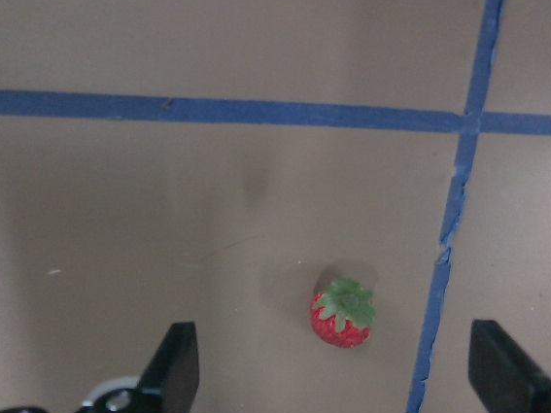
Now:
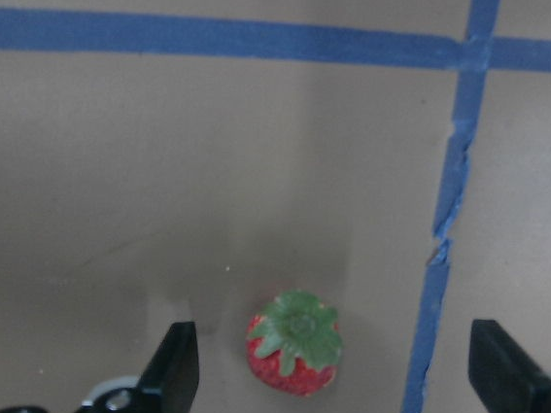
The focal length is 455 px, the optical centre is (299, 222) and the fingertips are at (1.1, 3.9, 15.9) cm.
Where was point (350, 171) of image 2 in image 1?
[384, 198]
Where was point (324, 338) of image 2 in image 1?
[364, 309]
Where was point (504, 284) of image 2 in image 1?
[491, 280]
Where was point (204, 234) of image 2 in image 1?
[286, 238]
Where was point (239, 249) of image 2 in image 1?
[307, 249]
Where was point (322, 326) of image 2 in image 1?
[362, 302]
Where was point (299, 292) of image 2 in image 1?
[347, 279]
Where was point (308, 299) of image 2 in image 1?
[353, 284]
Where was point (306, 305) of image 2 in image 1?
[352, 287]
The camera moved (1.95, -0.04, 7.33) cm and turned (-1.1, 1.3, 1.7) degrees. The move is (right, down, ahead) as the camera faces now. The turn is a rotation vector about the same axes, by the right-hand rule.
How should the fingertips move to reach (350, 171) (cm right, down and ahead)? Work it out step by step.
In image 1: (384, 198)
Lens distortion: small
Without the rotation = (384, 198) rotated by (1.1, -1.3, -1.7) degrees = (373, 187)
Parallax in x = 373 - 350 = 23 px
Pixels from centre = 373 - 299 = 74 px
Depth = (focal length · move right - pixels from centre · move ahead) / parallax = (455 · 1.95 - 74 · 7.33) / 23 = (887.25 - 542.42) / 23 = 344.83 / 23 = 15.0 cm
Right of the camera = (x - centre x) · depth / focal length = (350 - 299) · 15.0 / 455 = 1.7 cm
Down from the camera = (y - centre y) · depth / focal length = (171 - 222) · 15.0 / 455 = -1.7 cm
Offset = (right, down, depth) - fingertips = (1.7, -1.7, 15.0) - (1.1, 3.9, 15.9) = (0.6, -5.6, -0.9) cm
Is that point where the fingertips would close? no
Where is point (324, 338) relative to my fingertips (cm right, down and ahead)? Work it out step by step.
In image 1: (364, 309)
Lens distortion: small
Without the rotation = (364, 309) rotated by (1.1, -1.3, -1.7) degrees = (356, 298)
Parallax in y = 298 - 338 = -40 px
Pixels from centre = 298 - 222 = 76 px
Depth = (focal length · move down - pixels from centre · move ahead) / parallax = (455 · (-0.04) - 76 · 7.33) / (-40) = (-18.2 - 557.08) / (-40) = -575.28 / (-40) = 14.4 cm
Right of the camera = (x - centre x) · depth / focal length = (324 - 299) · 14.4 / 455 = 0.8 cm
Down from the camera = (y - centre y) · depth / focal length = (338 - 222) · 14.4 / 455 = 3.7 cm
Offset = (right, down, depth) - fingertips = (0.8, 3.7, 14.4) - (1.1, 3.9, 15.9) = (-0.3, -0.2, -1.5) cm
Is that point where the fingertips would close? yes
